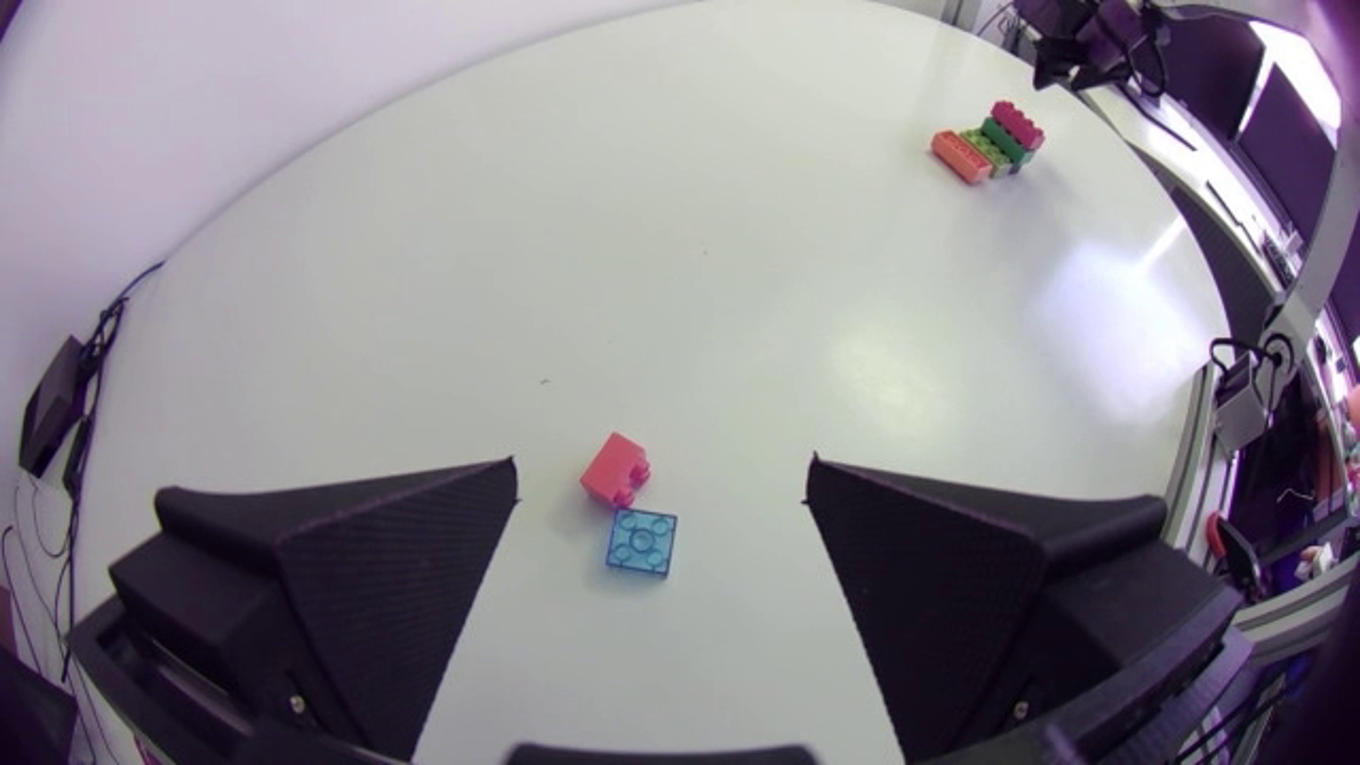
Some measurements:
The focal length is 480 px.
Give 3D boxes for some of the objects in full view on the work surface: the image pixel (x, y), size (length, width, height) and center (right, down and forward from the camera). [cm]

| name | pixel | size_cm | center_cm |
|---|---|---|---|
| red toy block | [621, 466] | [3.3, 2.5, 3.3] | [-3.2, 5.1, 24.7] |

